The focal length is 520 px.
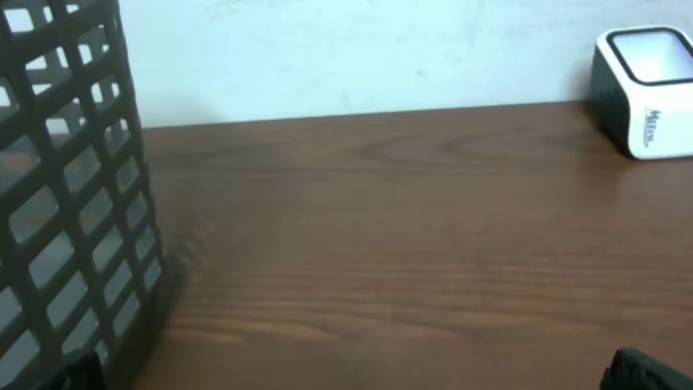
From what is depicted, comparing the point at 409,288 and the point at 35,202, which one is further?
the point at 409,288

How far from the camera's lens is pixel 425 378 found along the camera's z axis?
11.50 inches

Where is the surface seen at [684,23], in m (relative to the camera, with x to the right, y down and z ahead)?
(0.360, -0.183, 0.545)

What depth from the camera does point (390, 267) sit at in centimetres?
37.7

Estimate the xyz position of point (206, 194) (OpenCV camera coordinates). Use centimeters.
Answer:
(-13.4, -0.1, 49.8)

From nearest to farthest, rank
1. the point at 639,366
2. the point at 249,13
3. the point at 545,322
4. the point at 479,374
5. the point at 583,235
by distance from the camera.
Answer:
1. the point at 639,366
2. the point at 479,374
3. the point at 545,322
4. the point at 583,235
5. the point at 249,13

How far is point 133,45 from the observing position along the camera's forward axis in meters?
0.601

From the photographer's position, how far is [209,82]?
617 millimetres

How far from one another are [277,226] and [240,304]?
93 millimetres

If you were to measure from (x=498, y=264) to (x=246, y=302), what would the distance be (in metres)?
0.180

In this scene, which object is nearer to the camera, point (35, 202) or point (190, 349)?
point (35, 202)

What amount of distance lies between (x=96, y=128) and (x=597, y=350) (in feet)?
0.969

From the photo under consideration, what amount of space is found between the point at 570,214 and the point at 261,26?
1.250 ft

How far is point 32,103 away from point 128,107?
0.078 m

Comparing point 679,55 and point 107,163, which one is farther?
point 679,55

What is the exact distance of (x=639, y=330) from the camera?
305mm

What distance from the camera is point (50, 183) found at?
0.700ft

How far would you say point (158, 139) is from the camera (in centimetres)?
62.0

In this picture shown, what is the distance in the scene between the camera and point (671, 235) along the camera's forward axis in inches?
14.80

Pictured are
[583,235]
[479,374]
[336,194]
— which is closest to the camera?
[479,374]

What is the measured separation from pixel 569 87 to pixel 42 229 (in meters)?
0.554

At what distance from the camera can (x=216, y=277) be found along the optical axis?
38.9 centimetres

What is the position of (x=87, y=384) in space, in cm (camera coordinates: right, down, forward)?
(-4.7, 3.4, 9.3)
